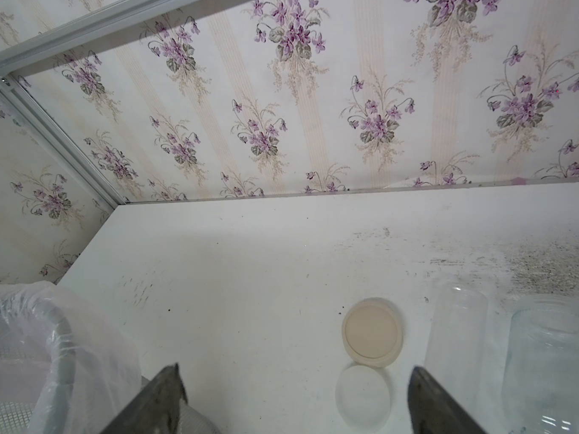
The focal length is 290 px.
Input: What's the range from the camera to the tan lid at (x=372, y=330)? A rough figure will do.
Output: 40 centimetres
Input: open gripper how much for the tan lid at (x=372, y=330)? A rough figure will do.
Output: 8 centimetres
